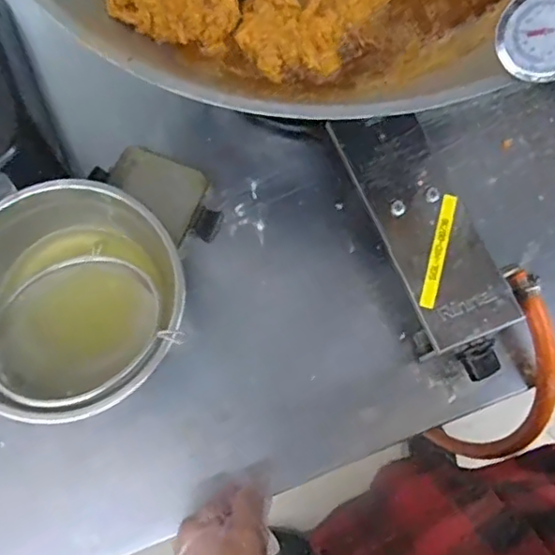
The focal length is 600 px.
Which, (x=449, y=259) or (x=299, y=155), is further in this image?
(x=299, y=155)

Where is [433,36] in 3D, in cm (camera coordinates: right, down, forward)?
(12.1, -18.7, 45.9)

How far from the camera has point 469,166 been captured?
0.676m

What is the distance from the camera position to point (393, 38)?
0.455 m

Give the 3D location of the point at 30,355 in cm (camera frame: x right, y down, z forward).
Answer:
(-24.5, 7.7, 60.4)

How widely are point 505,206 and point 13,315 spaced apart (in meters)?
0.535

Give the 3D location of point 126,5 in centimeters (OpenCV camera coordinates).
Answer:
(-11.3, -20.3, 44.0)

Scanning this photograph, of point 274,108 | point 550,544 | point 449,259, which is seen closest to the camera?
point 550,544

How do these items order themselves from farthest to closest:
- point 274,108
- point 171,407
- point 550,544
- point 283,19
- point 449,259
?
point 171,407 > point 449,259 > point 283,19 > point 274,108 > point 550,544

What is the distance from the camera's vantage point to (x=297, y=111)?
352mm

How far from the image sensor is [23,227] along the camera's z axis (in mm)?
586

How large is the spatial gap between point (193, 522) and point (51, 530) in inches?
6.84

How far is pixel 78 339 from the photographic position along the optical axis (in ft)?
2.100

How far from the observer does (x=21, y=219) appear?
58.2 cm

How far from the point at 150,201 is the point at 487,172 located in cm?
37.7

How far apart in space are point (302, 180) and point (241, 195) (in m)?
0.068

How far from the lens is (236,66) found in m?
0.455

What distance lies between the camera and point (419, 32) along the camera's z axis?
1.506 ft

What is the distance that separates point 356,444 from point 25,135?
446 millimetres

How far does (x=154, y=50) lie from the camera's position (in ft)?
1.485

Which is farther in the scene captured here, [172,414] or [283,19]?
[172,414]

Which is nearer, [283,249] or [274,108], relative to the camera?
[274,108]

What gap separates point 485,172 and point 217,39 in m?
0.366
